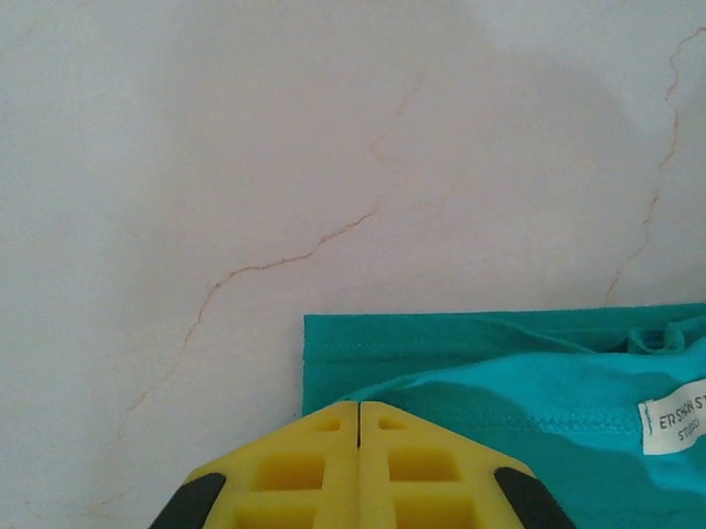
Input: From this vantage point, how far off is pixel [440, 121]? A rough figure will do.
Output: That's 7 inches.
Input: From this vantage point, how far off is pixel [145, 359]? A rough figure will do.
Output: That's 6 inches.
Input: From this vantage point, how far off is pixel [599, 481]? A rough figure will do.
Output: That's 5 inches.
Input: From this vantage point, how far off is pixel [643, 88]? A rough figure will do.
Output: That's 8 inches.
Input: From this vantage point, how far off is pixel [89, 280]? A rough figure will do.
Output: That's 6 inches.
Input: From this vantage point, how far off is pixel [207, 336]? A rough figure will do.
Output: That's 6 inches.
